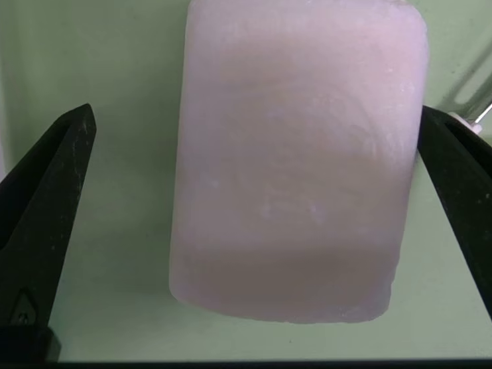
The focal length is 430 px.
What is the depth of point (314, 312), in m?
0.10
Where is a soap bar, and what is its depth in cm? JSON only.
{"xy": [296, 150], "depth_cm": 9.9}
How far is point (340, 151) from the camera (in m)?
0.10
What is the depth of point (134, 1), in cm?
13.0
